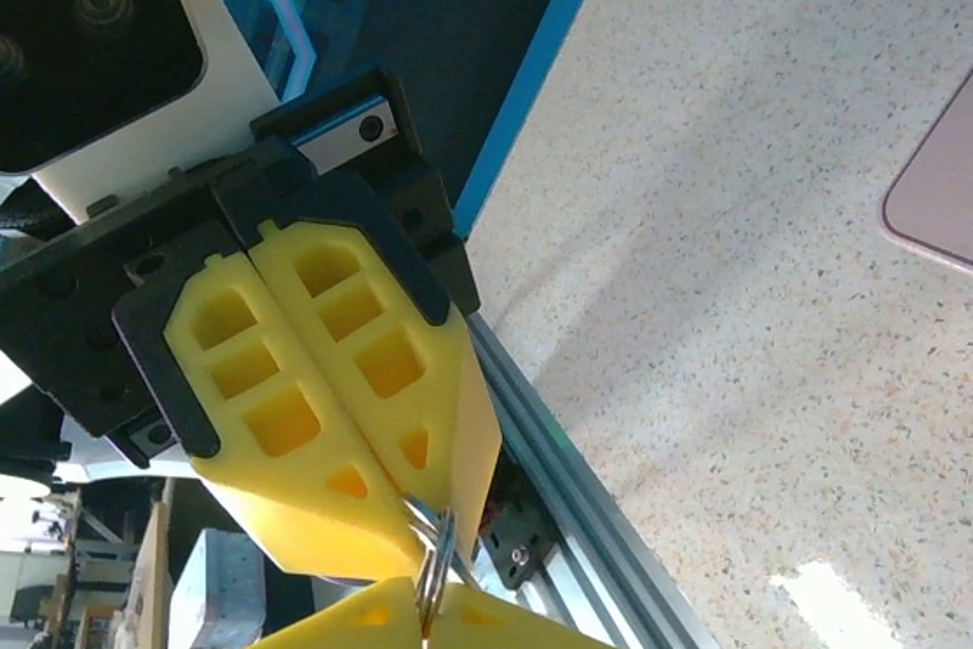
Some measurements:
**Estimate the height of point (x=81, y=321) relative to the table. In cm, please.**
34.4

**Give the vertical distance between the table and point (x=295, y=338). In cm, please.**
31.2

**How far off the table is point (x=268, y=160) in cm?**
31.8

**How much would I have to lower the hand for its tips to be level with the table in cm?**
29.5

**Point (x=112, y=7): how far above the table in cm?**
35.1

